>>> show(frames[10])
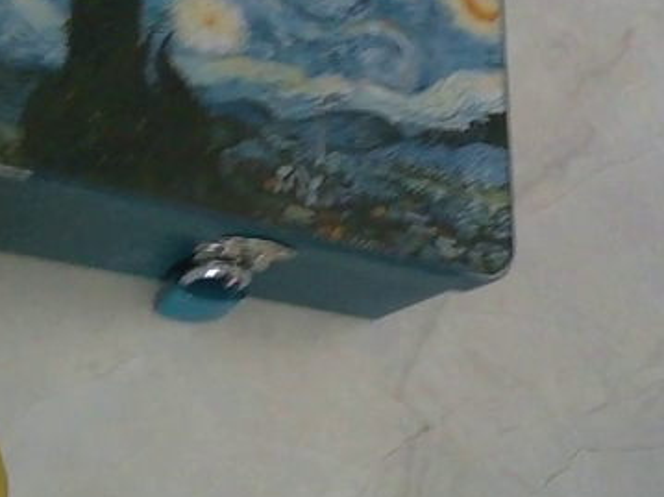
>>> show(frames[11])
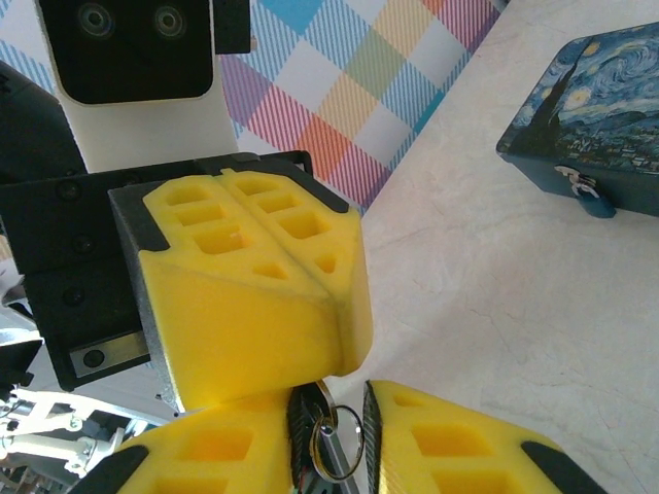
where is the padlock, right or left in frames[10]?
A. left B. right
A
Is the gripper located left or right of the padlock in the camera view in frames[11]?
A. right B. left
B
